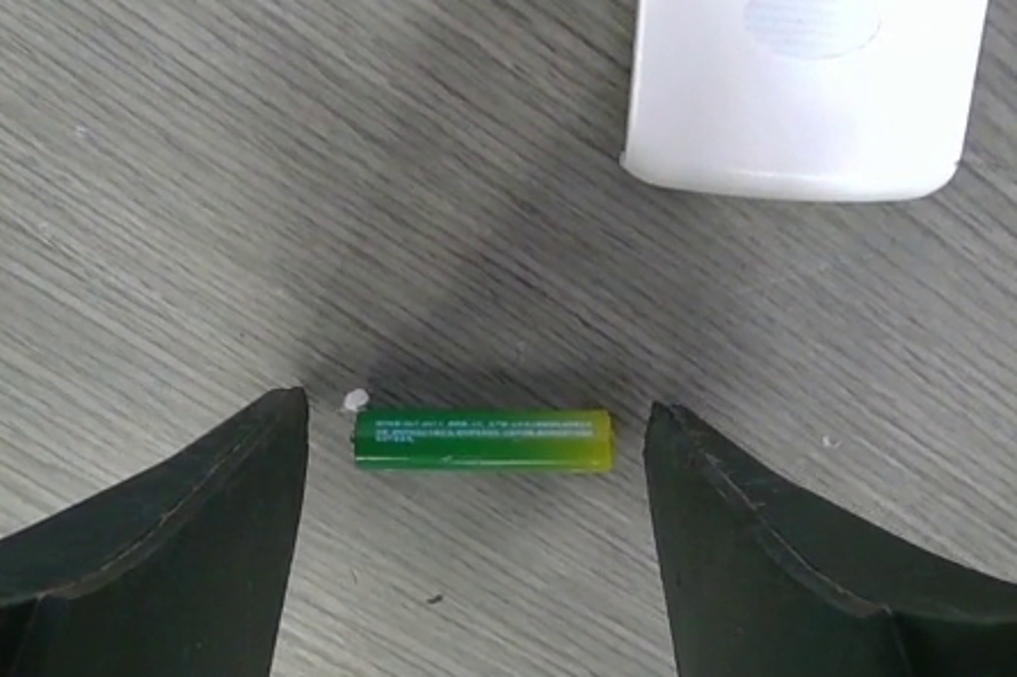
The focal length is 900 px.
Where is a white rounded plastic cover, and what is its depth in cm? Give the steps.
Position in the image: (807, 67)
Edge pixels: (634, 39), (973, 72)
Size in pixels = sqrt((973 - 634)^2 + (72 - 39)^2) = 341 px
Actual size ≈ 4.8 cm
Distance from the camera = focal length * actual size / size in pixels = 900 * 4.8 / 341 = 12.7 cm
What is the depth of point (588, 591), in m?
0.17
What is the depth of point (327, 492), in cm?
16.2
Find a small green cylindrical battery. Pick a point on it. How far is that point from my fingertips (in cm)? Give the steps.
Where the fingertips would meet: at (473, 414), depth ≈ 14.9 cm
Small green cylindrical battery: at (487, 440), depth ≈ 14.6 cm
Forward = object depth - fingertip depth = 14.6 - 14.9 = -0.3 cm
Right of the fingertips ≈ 0.2 cm
Down from the fingertips ≈ 0.4 cm
Straight-line distance = sqrt(forward^2 + right^2 + down^2) = sqrt((-0.3)^2 + 0.2^2 + 0.4^2) = 0.5 cm
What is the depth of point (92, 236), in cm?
14.4
